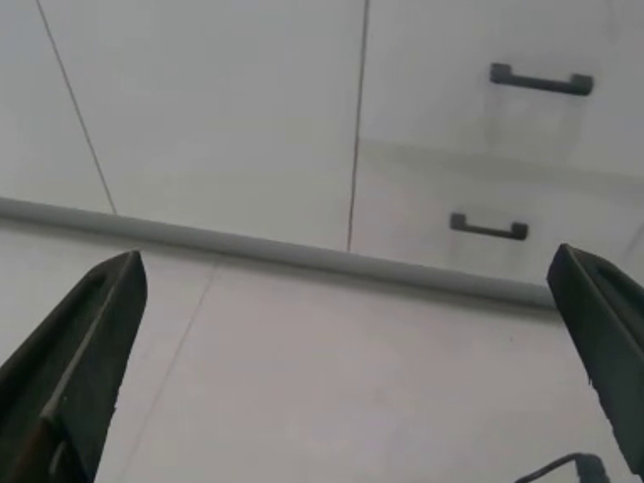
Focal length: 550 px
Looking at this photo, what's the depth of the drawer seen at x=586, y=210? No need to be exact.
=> about 68 centimeters
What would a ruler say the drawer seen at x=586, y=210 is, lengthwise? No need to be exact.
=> about 36 centimeters
